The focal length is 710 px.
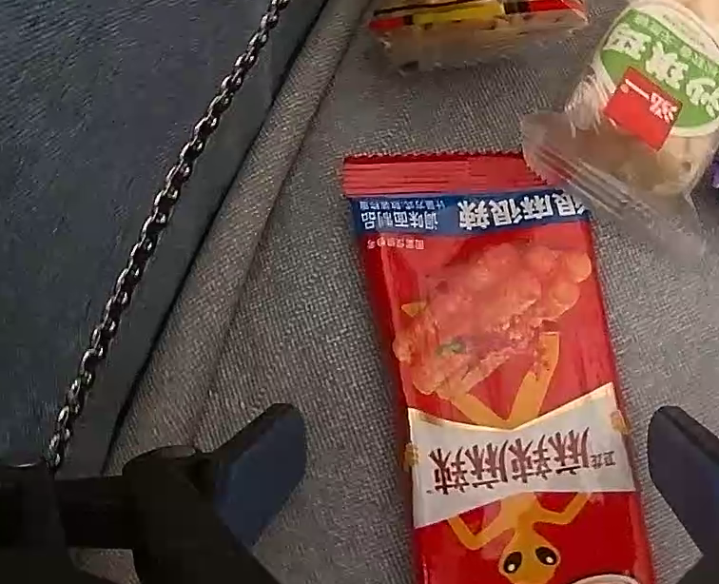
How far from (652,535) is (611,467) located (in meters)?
0.026

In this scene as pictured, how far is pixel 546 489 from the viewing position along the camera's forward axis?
6.29 inches

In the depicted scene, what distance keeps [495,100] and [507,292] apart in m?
0.062

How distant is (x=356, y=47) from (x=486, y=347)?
9.9 cm

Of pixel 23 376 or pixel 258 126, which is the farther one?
pixel 258 126

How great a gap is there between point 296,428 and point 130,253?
0.050 meters

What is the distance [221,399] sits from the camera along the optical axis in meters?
0.180

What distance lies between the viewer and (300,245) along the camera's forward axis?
0.623ft

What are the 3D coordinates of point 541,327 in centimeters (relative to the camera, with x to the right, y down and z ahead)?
(4.5, 0.9, 17.1)

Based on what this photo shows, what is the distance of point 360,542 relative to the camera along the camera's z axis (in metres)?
0.169

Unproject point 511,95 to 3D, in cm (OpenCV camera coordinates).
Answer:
(4.4, -5.8, 20.0)

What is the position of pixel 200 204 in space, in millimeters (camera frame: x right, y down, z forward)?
(-39, -21, 167)

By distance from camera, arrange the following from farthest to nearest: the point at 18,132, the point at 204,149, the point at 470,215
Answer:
the point at 470,215 → the point at 204,149 → the point at 18,132

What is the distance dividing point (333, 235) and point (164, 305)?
0.050 m

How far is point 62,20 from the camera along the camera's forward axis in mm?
94

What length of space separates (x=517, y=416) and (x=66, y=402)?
103 millimetres

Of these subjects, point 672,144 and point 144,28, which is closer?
point 144,28

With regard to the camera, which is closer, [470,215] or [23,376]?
[23,376]

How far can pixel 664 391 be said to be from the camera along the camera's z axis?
17.5 cm

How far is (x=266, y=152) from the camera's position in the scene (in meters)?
0.184

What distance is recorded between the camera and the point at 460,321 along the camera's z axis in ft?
0.562

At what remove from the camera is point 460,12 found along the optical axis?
0.161 metres

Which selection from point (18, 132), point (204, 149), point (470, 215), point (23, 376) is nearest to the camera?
point (18, 132)
